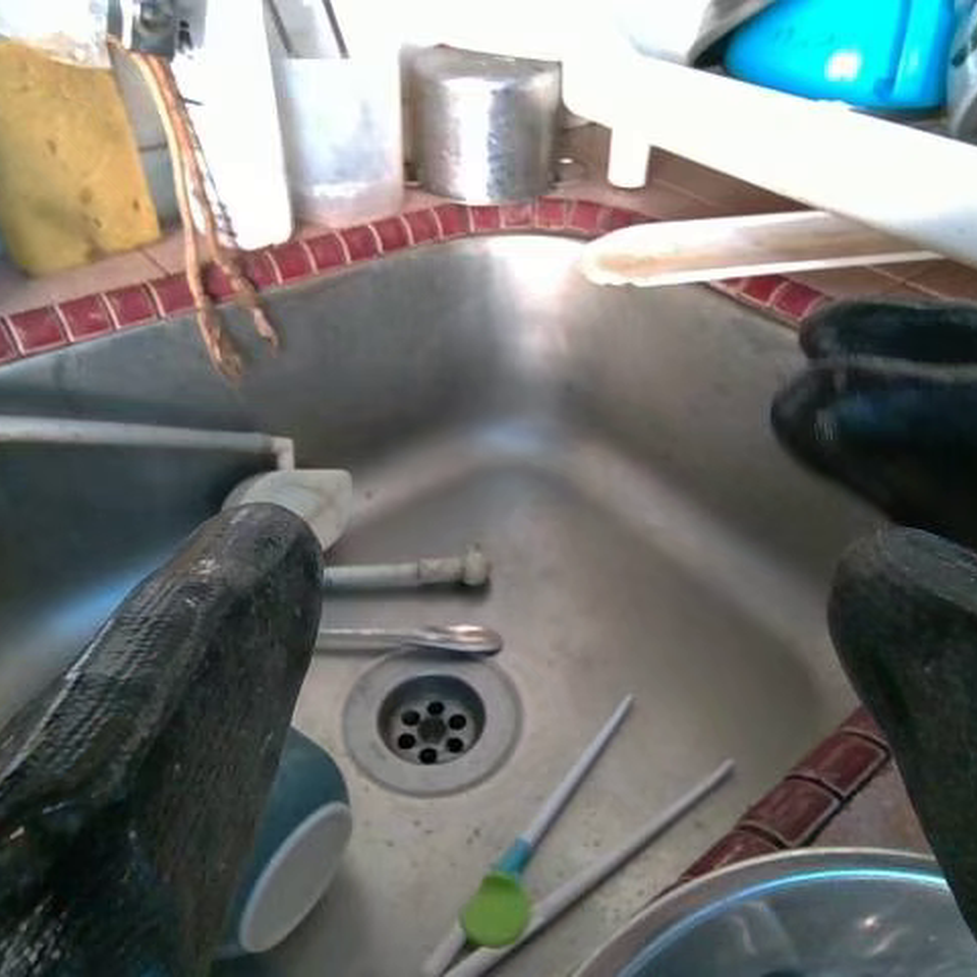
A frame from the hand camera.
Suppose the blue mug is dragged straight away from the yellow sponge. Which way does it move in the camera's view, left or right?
right
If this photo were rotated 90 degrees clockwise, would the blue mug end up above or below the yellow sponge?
below
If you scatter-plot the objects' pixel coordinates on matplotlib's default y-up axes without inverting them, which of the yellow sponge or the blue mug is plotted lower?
the yellow sponge
